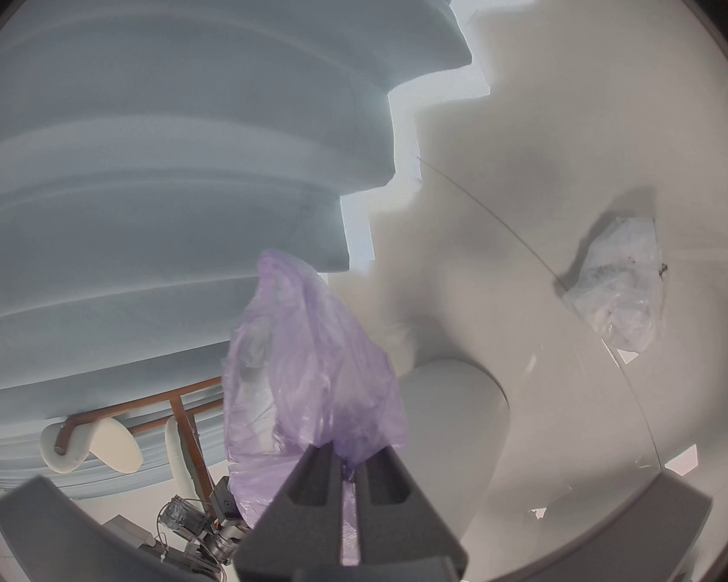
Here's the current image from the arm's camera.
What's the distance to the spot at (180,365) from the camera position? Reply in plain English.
The spot at (180,365) has a depth from the camera of 41.7 cm.

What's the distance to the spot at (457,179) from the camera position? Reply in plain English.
The spot at (457,179) has a depth from the camera of 28.0 cm.

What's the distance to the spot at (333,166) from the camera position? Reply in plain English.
The spot at (333,166) has a depth from the camera of 25.8 cm.

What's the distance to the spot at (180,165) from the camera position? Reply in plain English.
The spot at (180,165) has a depth from the camera of 18.9 cm.

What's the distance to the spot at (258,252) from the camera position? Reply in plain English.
The spot at (258,252) has a depth from the camera of 29.9 cm.

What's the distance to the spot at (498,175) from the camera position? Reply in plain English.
The spot at (498,175) has a depth from the camera of 23.9 cm.

